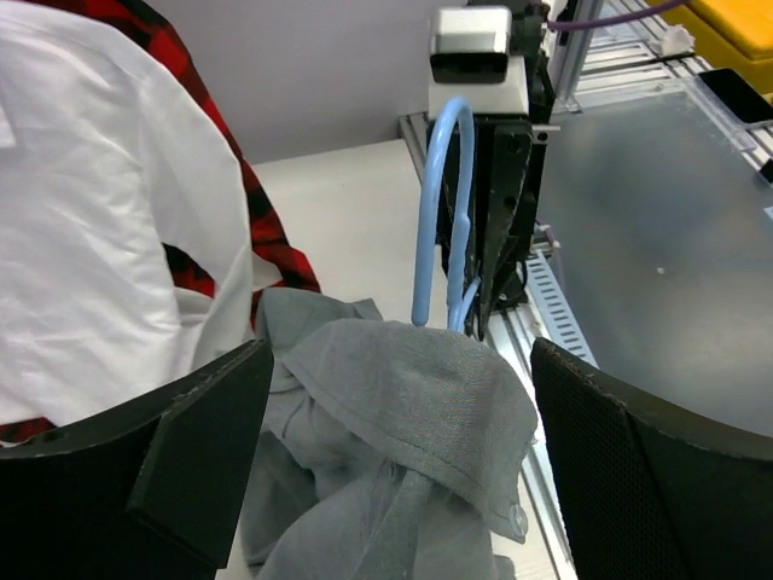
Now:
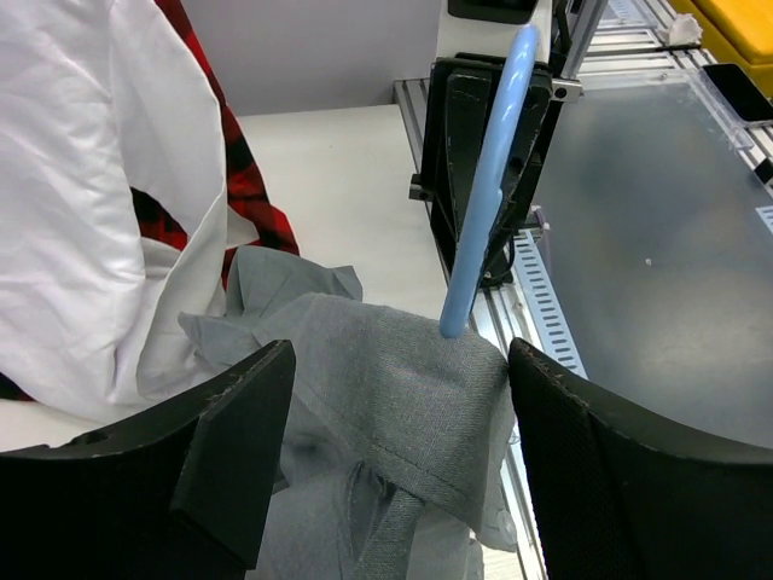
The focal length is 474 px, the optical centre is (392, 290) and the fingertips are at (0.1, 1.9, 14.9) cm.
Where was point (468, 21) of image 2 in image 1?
[451, 85]
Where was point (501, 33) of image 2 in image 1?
[482, 91]
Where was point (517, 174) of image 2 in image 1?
[511, 211]
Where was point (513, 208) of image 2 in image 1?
[516, 241]
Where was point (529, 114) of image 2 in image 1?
[515, 157]
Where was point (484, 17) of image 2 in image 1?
[465, 80]
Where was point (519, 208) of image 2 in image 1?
[522, 240]
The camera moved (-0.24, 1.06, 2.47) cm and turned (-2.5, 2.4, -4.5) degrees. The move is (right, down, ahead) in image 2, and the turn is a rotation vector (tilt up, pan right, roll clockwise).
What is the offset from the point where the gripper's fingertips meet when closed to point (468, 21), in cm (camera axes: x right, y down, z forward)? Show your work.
In image 1: (451, 85)
Lens distortion: small
Without the rotation = (451, 85) rotated by (2.5, -2.4, 4.5) degrees = (449, 66)
Disparity in y = 66 - 21 = 45 px
Pixels from centre = 66 - 290 = -224 px
Depth = (focal length · move down - pixels from centre · move ahead) / disparity = (474 · 1.06 - (-224) · 2.47) / 45 = (502.44 - (-553.28)) / 45 = 1055.72 / 45 = 23.5 cm
Right of the camera ≈ 3.8 cm
Down from the camera ≈ -13.5 cm
From the fingertips = (right, down, depth) - fingertips = (3.8, -13.5, 23.5) - (0.1, 1.9, 14.9) = (3.7, -15.4, 8.6) cm
Between the fingers? no
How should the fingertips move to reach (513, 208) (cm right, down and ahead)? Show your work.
In image 1: (516, 241)
Lens distortion: small
Without the rotation = (516, 241) rotated by (2.5, -2.4, 4.5) degrees = (500, 230)
Disparity in y = 230 - 208 = 22 px
Pixels from centre = 230 - 290 = -60 px
Depth = (focal length · move down - pixels from centre · move ahead) / disparity = (474 · 1.06 - (-60) · 2.47) / 22 = (502.44 - (-148.2)) / 22 = 650.64 / 22 = 29.6 cm
Right of the camera = (x - centre x) · depth / focal length = (513 - 392) · 29.6 / 474 = 7.6 cm
Down from the camera = (y - centre y) · depth / focal length = (208 - 290) · 29.6 / 474 = -5.1 cm
From the fingertips = (right, down, depth) - fingertips = (7.6, -5.1, 29.6) - (0.1, 1.9, 14.9) = (7.5, -7.0, 14.7) cm
Between the fingers? no
